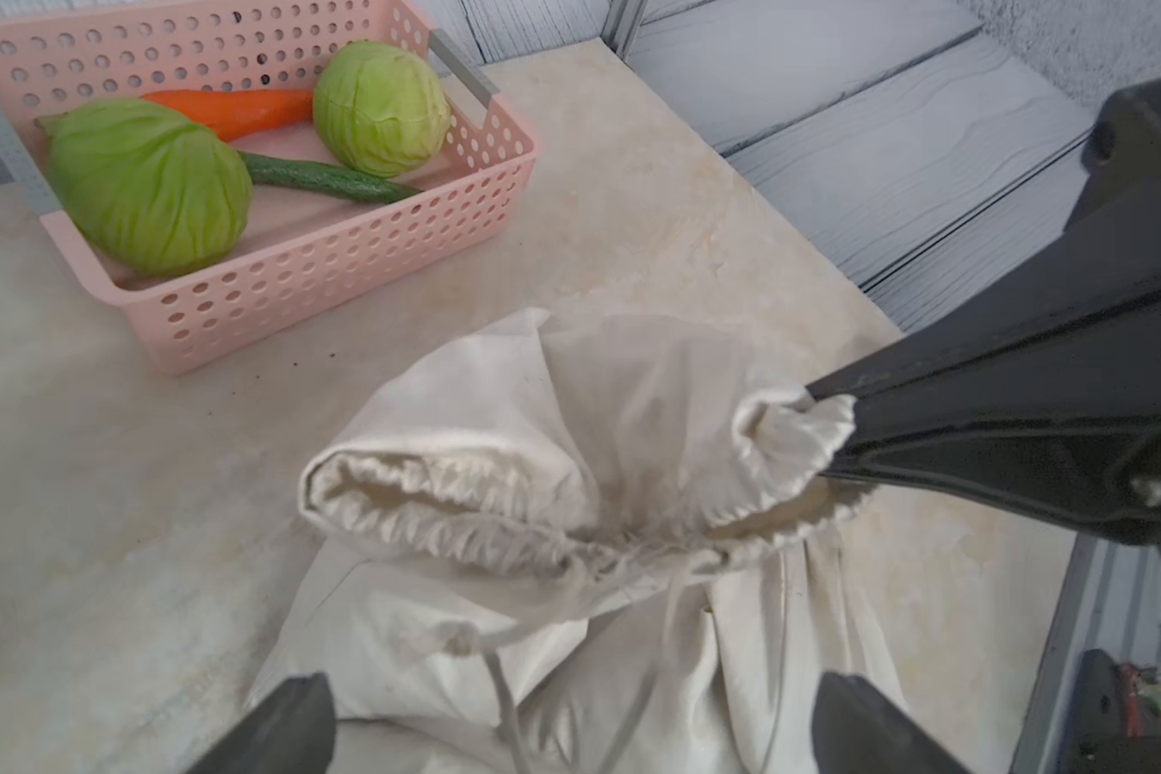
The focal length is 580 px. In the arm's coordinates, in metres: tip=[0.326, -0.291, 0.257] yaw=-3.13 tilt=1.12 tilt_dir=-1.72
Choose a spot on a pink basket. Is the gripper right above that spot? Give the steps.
Pink basket: at (321, 250)
Going straight down, the gripper lands at: (402, 769)
Gap right in the picture ≈ -0.088 m
Gap up in the picture ≈ 0.232 m
Picture right, in the arm's axes = (cos(yaw), sin(yaw)) = (cos(-3.13), sin(-3.13)) = (-1.000, -0.012)
Picture up, in the arm's axes = (-sin(yaw), cos(yaw)) = (0.012, -1.000)
Move = gap right * picture right + gap up * picture up = -0.088 * (-1.000, -0.012) + 0.232 * (0.012, -1.000) = (0.091, -0.231) m
Goal = tip + move = (0.326, -0.291) + (0.091, -0.231) = (0.417, -0.522) m
Length of the move = sqrt(0.091^2 + (-0.231)^2) = 0.248 m
Lined up (within 0.02 m)? 0.248 >= 0.02, so no
